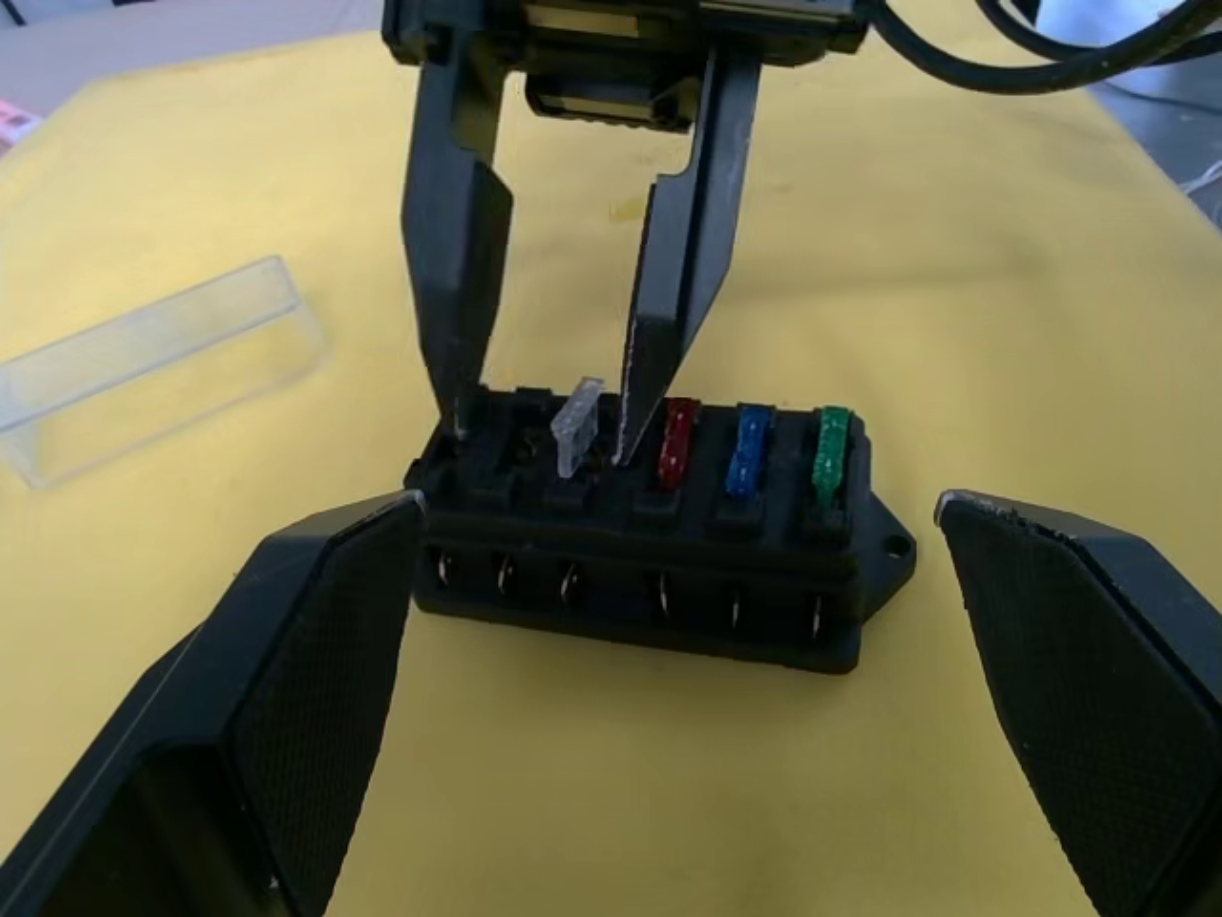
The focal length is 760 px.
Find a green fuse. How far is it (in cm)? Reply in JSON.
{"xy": [833, 419], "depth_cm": 13.3}
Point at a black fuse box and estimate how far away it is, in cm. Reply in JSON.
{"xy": [766, 577], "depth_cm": 13.4}
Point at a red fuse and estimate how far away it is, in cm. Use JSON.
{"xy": [680, 409], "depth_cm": 14.9}
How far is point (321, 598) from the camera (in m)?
0.070
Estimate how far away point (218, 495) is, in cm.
19.9
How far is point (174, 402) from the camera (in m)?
0.227
